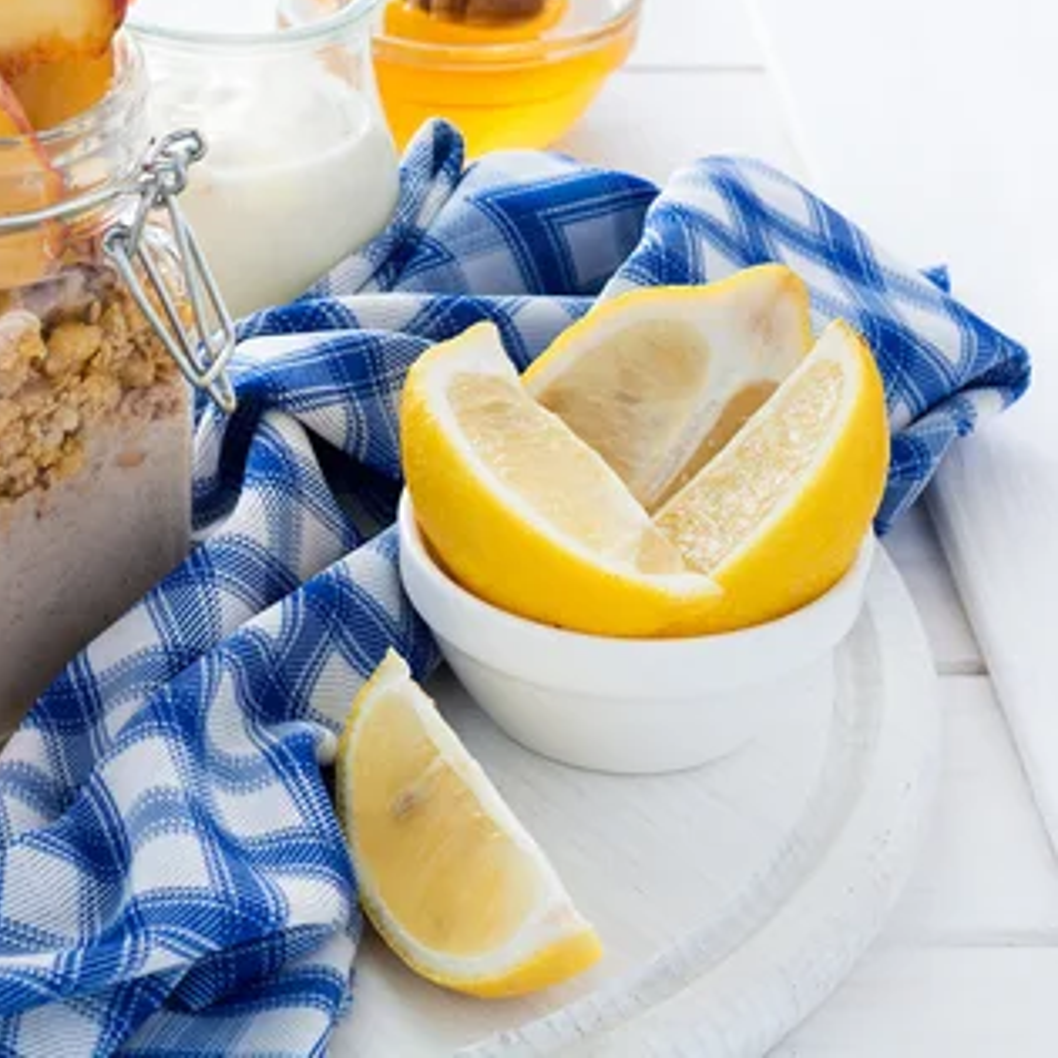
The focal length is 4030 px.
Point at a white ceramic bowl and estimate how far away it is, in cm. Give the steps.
Location: (623, 673)
Edge pixels: (445, 656), (804, 686)
Apparent size = sqrt((804 - 445)^2 + (686 - 656)^2) = 360 px
Actual size: about 5.7 cm
Distance = focal length * actual size / apparent size = 4030 * 5.7 / 360 = 63.8 cm
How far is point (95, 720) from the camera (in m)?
0.654
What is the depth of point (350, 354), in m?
0.718
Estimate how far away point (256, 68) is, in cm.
75.1
